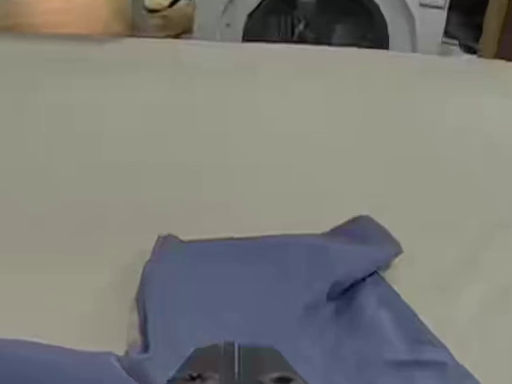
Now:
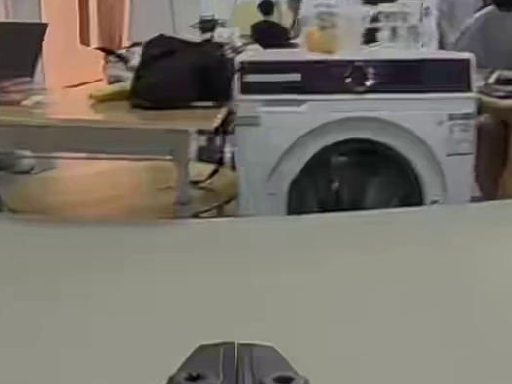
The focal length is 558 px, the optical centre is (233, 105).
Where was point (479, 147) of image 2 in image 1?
[453, 2]
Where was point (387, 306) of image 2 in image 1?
[321, 140]
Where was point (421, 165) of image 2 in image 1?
[390, 12]
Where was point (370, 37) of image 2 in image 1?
out of view
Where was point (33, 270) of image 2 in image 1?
out of view
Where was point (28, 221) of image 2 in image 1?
out of view
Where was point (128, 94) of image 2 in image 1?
out of view
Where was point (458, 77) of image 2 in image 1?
out of view
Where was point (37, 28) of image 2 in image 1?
out of view
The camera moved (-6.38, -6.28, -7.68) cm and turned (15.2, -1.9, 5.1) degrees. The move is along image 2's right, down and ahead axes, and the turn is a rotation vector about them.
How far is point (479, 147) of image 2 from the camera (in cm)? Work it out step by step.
Same point in image 1: (453, 2)
Lens distortion: too large to triangulate
Depth: about 133.6 cm
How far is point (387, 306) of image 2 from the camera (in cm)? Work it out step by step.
Same point in image 1: (321, 140)
Lens distortion: too large to triangulate
Depth: about 62.5 cm
